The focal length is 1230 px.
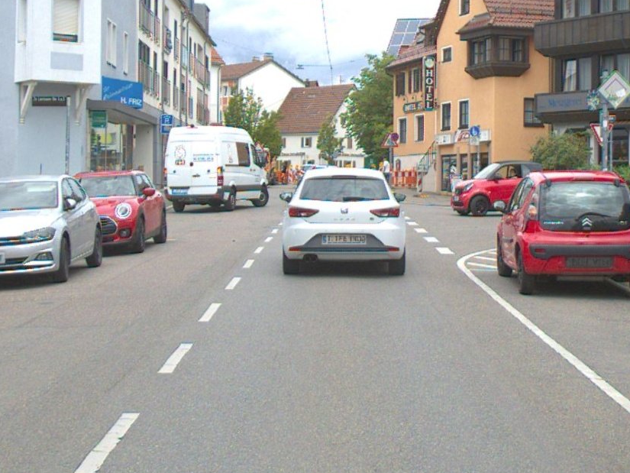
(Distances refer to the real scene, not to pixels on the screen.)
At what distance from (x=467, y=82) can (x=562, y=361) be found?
2002 inches

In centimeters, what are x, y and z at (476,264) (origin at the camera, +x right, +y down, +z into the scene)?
(252, 42, 1924)

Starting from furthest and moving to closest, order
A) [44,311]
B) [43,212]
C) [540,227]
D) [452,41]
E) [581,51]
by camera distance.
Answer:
[452,41] > [581,51] > [43,212] > [540,227] > [44,311]

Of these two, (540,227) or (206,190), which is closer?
(540,227)

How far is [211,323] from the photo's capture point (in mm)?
12092

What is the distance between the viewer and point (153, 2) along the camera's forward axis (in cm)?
6458

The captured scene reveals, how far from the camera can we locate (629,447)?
693 centimetres

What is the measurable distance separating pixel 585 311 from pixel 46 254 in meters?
7.26

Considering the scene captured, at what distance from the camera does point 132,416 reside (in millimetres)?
7665

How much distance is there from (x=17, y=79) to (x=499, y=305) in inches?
1130

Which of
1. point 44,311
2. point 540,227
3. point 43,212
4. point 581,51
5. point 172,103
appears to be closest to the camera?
point 44,311

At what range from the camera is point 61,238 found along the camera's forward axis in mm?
16797

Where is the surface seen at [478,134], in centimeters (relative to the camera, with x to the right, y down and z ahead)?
(655, -388, 4904)

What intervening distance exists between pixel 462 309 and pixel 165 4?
58.5m

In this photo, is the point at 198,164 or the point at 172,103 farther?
the point at 172,103

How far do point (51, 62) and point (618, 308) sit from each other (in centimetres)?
2799

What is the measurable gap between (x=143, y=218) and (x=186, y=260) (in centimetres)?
248

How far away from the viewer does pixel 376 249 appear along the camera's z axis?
16343 mm

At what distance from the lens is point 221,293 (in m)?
14.8

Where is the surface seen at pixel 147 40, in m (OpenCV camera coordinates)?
(-8.51, -9.48, 62.40)

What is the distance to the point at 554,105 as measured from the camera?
50.0m

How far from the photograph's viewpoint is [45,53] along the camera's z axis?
126ft

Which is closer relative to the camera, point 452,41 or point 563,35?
point 563,35
